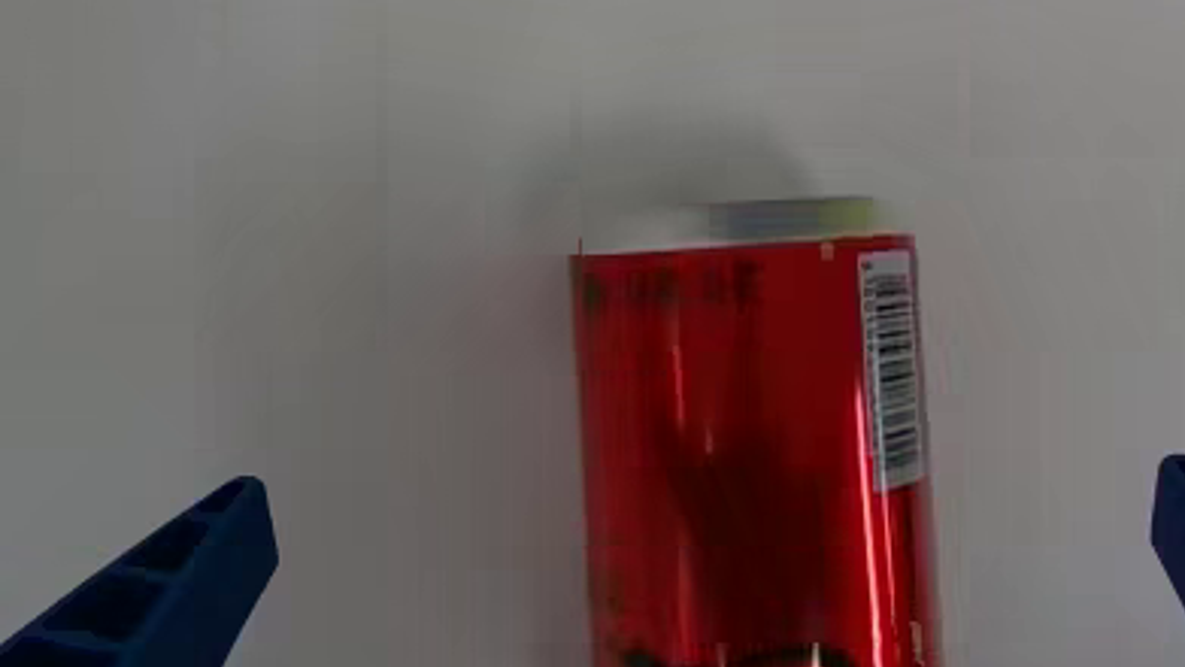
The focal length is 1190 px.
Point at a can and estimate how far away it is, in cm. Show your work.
Location: (765, 613)
Edges: (593, 615), (934, 593)
Span in pixels = sqrt((934 - 593)^2 + (615 - 593)^2) = 342 px
Real span: about 4.8 cm
Depth = focal length * real span / span in pixels = 1190 * 4.8 / 342 = 16.7 cm
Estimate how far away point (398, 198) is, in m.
0.195
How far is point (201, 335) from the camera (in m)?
0.184
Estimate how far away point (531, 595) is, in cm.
19.4
